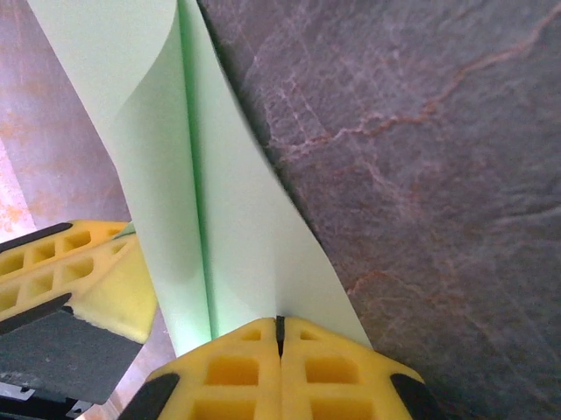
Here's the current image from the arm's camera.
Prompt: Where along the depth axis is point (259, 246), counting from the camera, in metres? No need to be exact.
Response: roughly 0.09 m

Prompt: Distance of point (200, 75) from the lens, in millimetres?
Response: roughly 84 mm

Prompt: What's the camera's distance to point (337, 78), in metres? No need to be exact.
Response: roughly 0.06 m

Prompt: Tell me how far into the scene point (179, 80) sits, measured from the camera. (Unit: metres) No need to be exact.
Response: roughly 0.09 m

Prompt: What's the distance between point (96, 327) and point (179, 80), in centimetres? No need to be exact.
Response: roughly 9 cm

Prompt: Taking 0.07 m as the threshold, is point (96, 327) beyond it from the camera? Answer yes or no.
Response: yes

